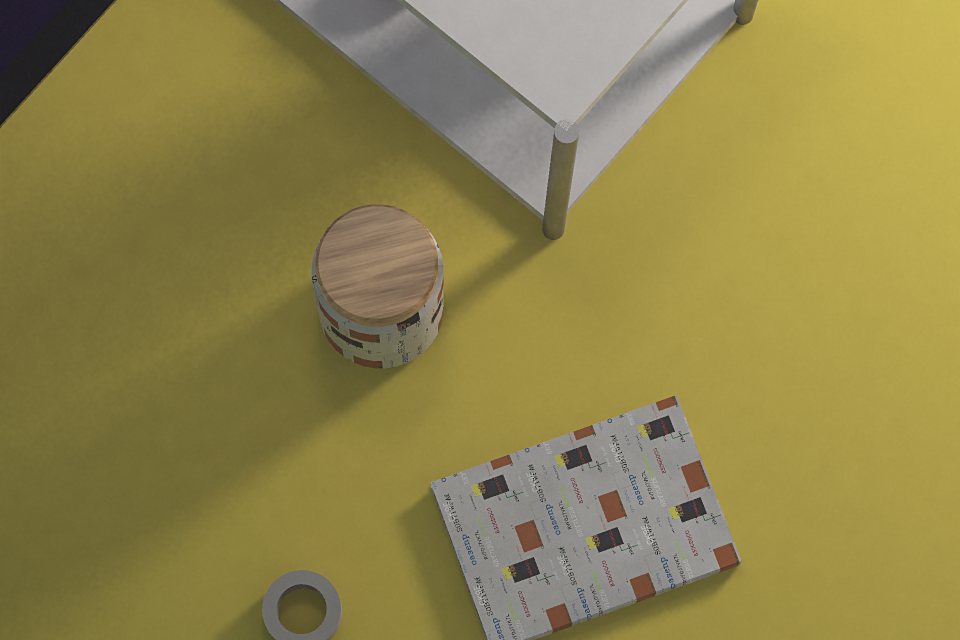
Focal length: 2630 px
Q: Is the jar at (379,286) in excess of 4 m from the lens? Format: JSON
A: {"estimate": false}
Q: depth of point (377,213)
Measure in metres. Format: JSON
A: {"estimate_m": 1.64}
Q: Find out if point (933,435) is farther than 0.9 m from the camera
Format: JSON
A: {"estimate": true}
